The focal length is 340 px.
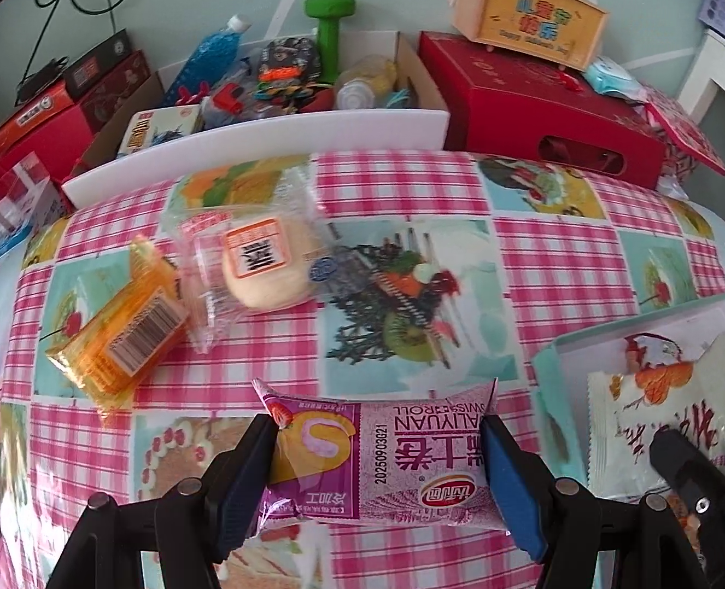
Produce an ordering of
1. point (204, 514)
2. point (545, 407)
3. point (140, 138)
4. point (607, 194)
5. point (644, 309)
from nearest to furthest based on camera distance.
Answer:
point (204, 514)
point (545, 407)
point (644, 309)
point (607, 194)
point (140, 138)

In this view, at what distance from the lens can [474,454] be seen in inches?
3.68

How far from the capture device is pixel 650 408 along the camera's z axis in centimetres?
14.1

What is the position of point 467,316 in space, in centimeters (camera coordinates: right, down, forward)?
(6.5, 1.3, 20.3)

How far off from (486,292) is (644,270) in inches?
6.73

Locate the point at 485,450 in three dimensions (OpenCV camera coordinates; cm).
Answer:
(4.0, 5.0, 9.5)

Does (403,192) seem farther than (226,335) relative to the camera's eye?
Yes

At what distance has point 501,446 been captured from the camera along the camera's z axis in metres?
0.086

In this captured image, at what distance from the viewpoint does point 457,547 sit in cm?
13.5

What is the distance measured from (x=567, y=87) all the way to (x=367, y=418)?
19.06 inches

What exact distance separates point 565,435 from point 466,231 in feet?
0.484

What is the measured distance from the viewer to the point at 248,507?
0.246ft

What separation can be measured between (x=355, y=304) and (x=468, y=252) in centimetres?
8.5

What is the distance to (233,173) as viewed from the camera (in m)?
0.249

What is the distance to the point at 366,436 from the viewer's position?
98 millimetres

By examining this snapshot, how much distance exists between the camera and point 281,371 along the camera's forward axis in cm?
18.5

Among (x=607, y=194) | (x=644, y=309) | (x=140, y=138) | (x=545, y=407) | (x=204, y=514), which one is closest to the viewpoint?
(x=204, y=514)

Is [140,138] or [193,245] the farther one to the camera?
[140,138]

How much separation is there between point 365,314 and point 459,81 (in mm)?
301

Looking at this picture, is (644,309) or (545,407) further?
(644,309)

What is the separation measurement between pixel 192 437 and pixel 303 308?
4.05 inches

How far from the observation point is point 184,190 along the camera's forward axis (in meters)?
0.241

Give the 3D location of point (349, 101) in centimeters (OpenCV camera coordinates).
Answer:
(-1.6, -20.4, 31.3)
